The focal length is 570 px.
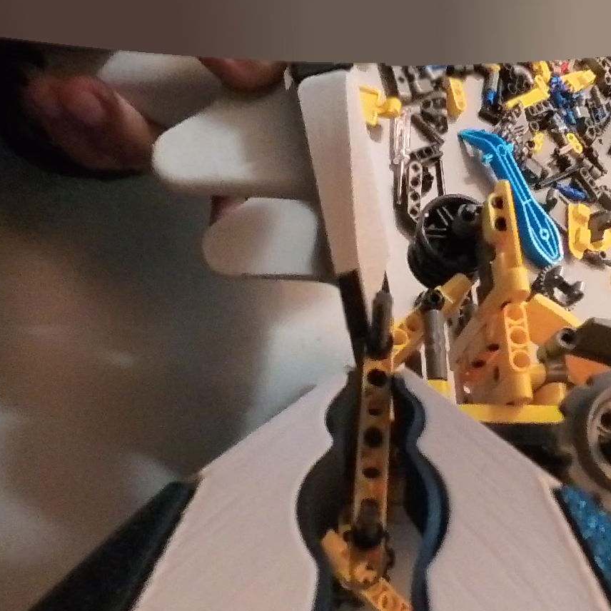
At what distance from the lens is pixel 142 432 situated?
0.227 m

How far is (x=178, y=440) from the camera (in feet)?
0.755

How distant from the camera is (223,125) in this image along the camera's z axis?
176 mm

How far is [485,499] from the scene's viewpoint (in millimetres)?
85

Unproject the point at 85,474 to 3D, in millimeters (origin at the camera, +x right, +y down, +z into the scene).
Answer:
(-79, 64, 213)

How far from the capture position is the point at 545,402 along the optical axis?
0.172 meters

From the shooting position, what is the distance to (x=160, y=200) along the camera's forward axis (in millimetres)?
274

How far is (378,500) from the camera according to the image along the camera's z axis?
0.420 feet

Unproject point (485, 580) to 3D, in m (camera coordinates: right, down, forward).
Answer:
(0.024, 0.037, 0.069)

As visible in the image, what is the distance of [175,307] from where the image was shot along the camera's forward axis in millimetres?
255

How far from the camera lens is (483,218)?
0.648 feet
